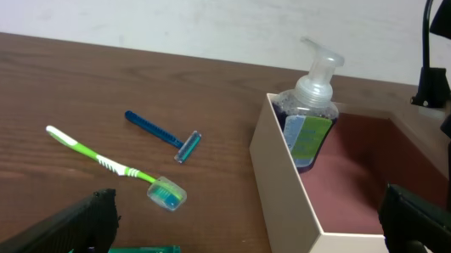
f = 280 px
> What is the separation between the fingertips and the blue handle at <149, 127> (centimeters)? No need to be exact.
roughly 30 centimeters
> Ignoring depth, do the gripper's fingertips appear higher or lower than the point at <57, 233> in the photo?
higher
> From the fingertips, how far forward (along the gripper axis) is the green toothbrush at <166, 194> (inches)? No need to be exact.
roughly 6 inches
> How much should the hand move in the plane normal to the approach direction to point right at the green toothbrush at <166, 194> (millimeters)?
80 millimeters left, 140 millimeters down
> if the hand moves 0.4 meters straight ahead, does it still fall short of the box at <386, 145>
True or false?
false
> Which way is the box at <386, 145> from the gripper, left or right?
right
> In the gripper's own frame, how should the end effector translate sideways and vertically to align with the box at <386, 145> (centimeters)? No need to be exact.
20 centimeters right, 15 centimeters down
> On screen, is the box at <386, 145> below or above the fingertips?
above
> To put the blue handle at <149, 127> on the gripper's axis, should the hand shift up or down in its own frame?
down
